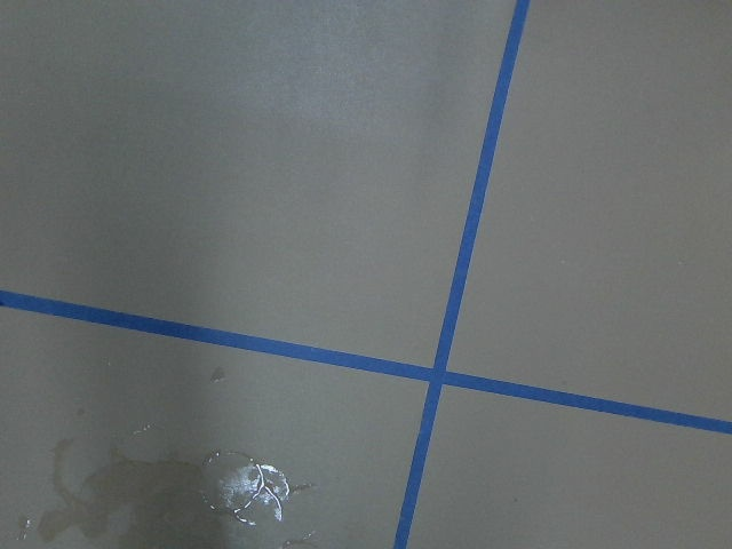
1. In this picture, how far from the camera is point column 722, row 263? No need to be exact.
I'd say 42 cm.
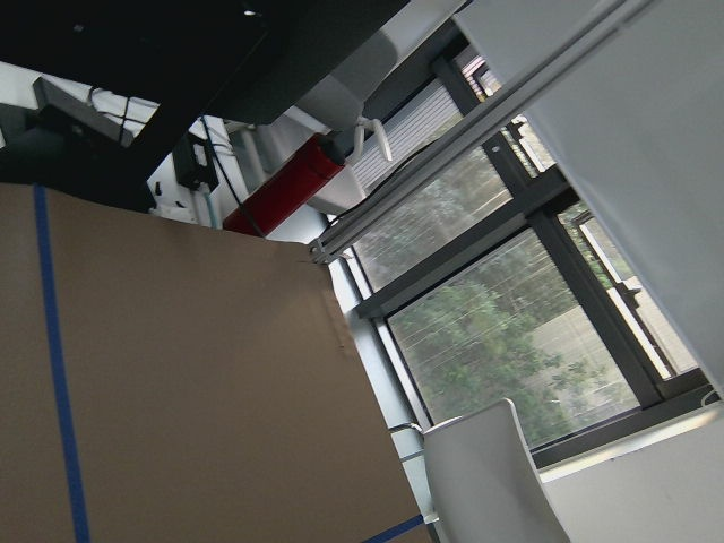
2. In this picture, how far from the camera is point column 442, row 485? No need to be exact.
I'd say 129 cm.
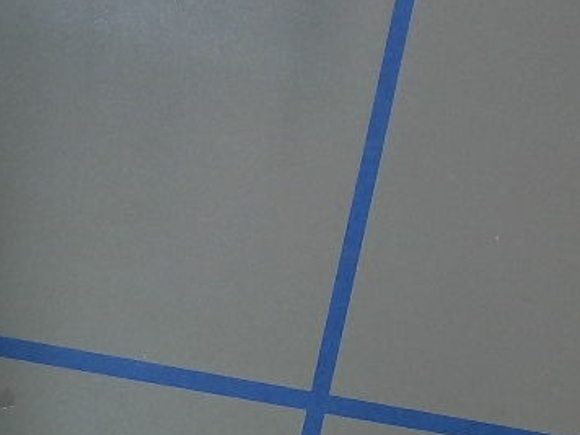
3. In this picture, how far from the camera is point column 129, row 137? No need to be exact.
I'd say 36 cm.
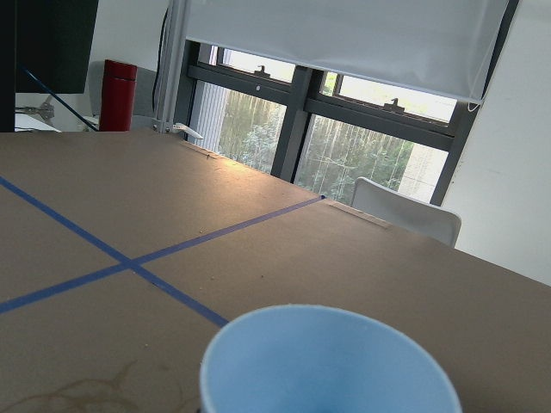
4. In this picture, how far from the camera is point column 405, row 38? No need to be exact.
I'd say 179 cm.
